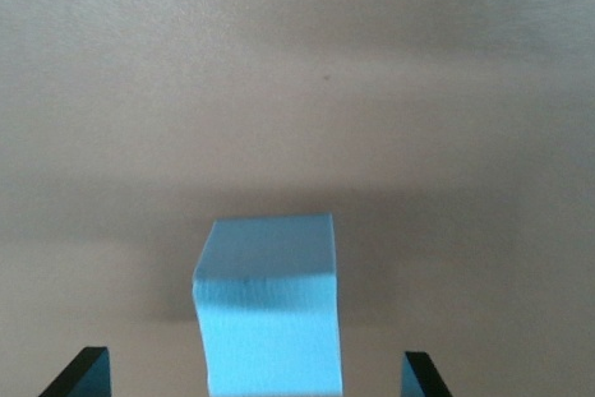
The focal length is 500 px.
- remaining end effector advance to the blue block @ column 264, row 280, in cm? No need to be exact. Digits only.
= 2
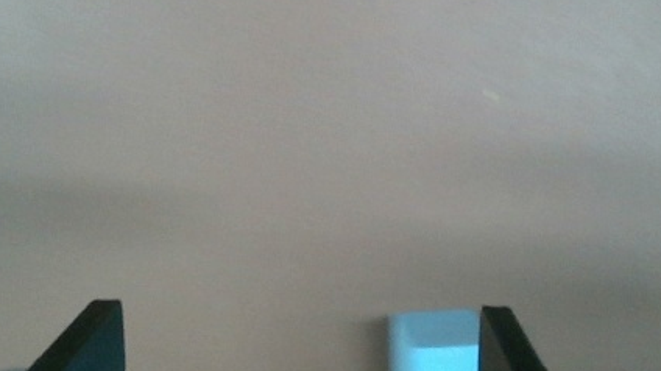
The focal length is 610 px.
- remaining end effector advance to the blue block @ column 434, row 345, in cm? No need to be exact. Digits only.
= 21
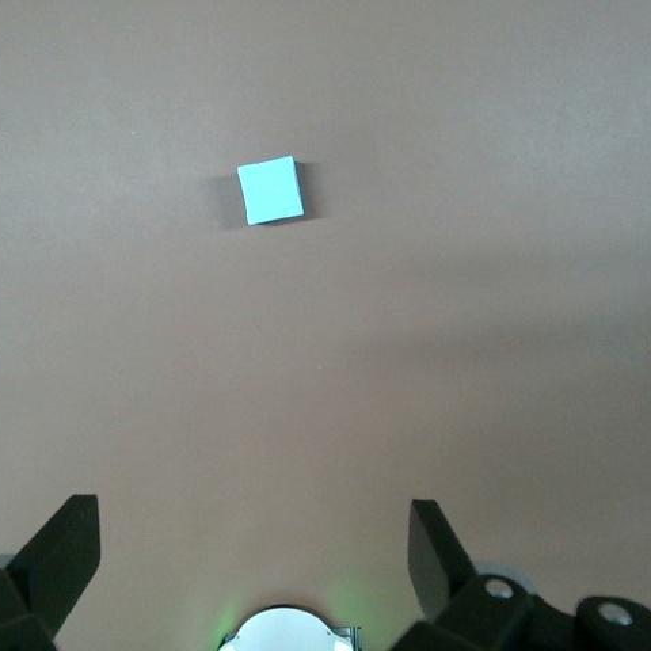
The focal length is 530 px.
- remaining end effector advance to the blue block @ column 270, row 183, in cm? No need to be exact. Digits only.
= 40
